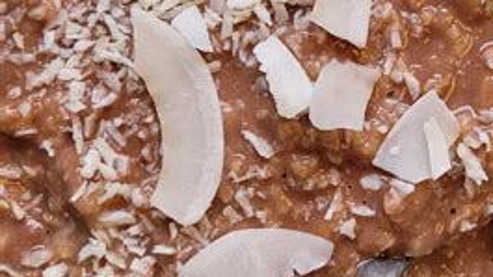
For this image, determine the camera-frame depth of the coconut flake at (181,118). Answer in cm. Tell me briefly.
Its depth is about 33.3 centimeters.
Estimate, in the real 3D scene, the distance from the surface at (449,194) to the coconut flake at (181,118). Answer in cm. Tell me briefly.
Straight line: 4.2 centimeters.
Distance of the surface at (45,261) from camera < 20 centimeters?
No
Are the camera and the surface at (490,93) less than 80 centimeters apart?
Yes
